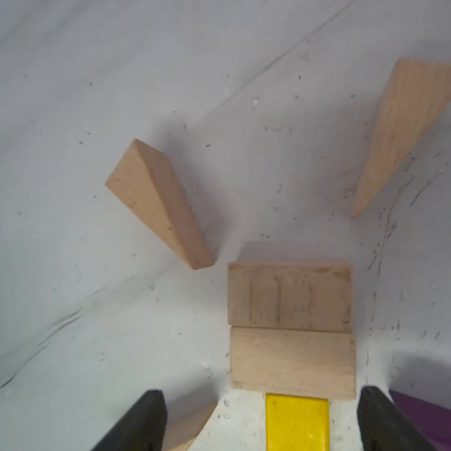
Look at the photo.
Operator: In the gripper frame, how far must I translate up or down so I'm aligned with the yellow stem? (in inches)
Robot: 2.3 inches down
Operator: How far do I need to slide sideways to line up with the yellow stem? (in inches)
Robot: 0.7 inches right
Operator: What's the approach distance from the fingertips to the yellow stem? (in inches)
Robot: 0.9 inches
